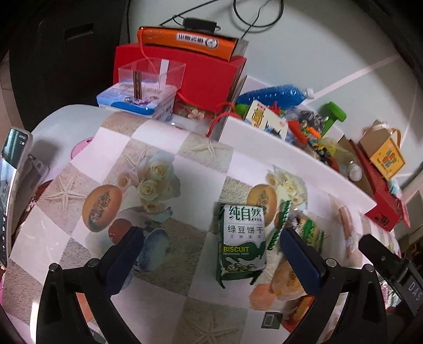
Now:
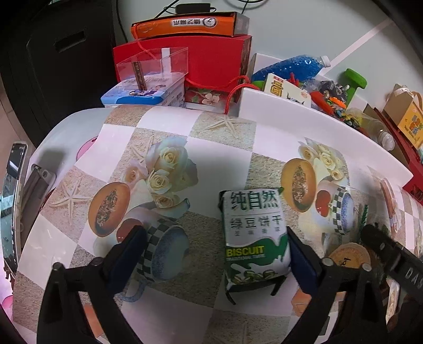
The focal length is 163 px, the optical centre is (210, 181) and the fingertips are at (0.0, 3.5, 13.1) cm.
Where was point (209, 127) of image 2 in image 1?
[193, 149]
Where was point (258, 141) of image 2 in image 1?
[232, 166]
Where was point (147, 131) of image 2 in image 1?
[141, 144]
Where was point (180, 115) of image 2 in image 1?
[170, 133]
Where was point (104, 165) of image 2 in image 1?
[99, 167]
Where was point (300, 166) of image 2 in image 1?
[265, 190]
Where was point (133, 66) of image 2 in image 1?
[133, 75]
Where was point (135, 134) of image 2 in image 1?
[130, 144]
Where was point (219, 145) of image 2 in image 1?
[200, 165]
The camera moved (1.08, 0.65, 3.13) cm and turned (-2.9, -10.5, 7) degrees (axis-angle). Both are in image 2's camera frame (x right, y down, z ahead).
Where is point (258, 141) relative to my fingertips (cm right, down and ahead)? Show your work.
Match in image 1: (232, 166)
Lens distortion: too large to triangulate
Estimated depth ≈ 14.8 cm
Right of the camera ≈ 4.6 cm
Down from the camera ≈ -3.8 cm
From the fingertips = (right, down, depth) - fingertips = (4.6, -3.8, 14.8) - (0.0, 3.5, 13.1) = (4.6, -7.3, 1.7) cm
Would the fingertips close on that exact spot? no
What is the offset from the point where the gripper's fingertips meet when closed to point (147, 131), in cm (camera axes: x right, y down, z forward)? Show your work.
Match in image 1: (141, 144)
Lens distortion: too large to triangulate
Estimated depth ≈ 15.2 cm
Right of the camera ≈ -6.4 cm
Down from the camera ≈ -5.1 cm
From the fingertips = (right, down, depth) - fingertips = (-6.4, -5.1, 15.2) - (0.0, 3.5, 13.1) = (-6.4, -8.6, 2.1) cm
Would the fingertips close on that exact spot? no
